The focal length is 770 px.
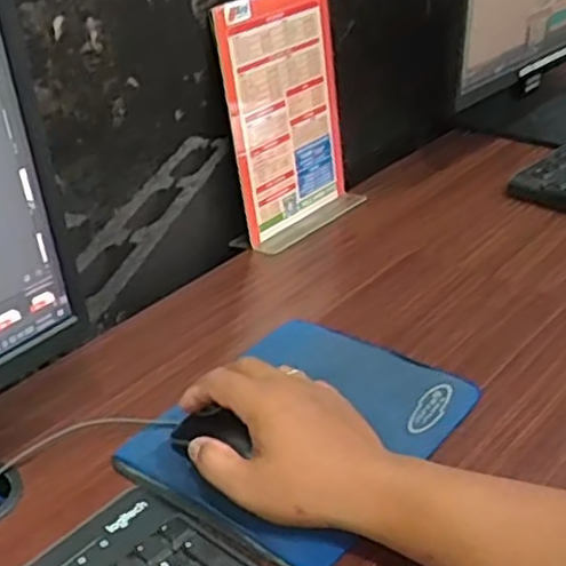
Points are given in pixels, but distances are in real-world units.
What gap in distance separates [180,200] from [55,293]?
0.244m

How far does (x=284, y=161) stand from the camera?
2.551ft

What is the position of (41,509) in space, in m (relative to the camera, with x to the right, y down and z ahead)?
(-0.155, 0.145, 0.473)

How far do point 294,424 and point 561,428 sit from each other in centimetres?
20.9

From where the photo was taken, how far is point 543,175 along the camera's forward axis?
2.746 feet

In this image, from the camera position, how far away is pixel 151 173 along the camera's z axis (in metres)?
0.682

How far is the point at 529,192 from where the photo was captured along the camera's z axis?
2.736 feet

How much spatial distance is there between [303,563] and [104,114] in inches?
15.12

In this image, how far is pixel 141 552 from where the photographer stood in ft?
1.352

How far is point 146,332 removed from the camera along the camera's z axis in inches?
25.23

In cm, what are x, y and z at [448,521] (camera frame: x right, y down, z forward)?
(8.4, 12.2, 37.6)

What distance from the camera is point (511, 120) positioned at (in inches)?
42.53

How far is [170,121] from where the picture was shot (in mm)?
682

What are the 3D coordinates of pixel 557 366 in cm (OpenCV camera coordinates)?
(19.8, 6.2, 55.7)

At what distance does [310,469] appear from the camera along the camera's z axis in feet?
1.363

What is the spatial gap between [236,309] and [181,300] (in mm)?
49
